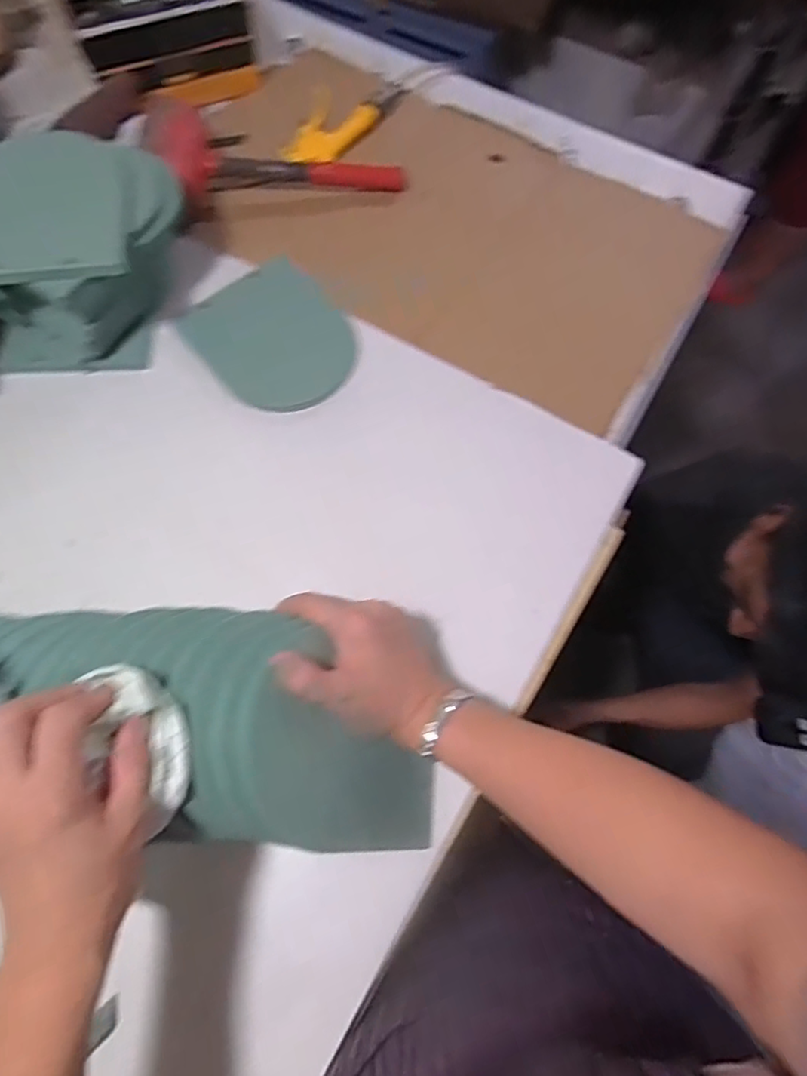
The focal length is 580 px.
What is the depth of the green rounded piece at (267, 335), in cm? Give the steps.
Opposite edges: (225, 286), (326, 400)
Real size across the view: about 15.9 cm
Apparent size = sqrt((326 - 225)^2 + (400 - 286)^2) = 152 px
Distance from the camera = focal length * real size / apparent size = 580 * 15.9 / 152 = 60.7 cm
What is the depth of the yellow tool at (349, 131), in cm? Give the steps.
Opposite edges: (301, 163), (393, 85)
Real size across the view: about 15.9 cm
Apparent size = sqrt((393 - 301)^2 + (163 - 85)^2) = 121 px
Distance from the camera = focal length * real size / apparent size = 580 * 15.9 / 121 = 76.2 cm
